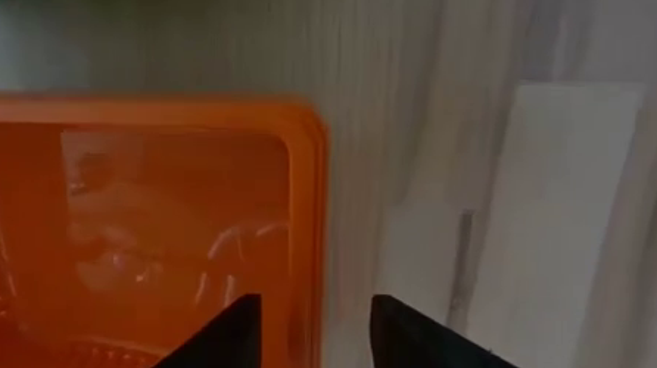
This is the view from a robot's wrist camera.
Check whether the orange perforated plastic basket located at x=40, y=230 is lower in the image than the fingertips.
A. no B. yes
A
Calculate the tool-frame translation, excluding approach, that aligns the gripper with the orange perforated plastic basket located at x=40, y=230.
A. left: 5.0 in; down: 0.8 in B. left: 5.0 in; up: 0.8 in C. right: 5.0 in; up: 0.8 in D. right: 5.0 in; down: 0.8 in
A
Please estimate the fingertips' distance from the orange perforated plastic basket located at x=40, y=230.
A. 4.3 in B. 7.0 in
B
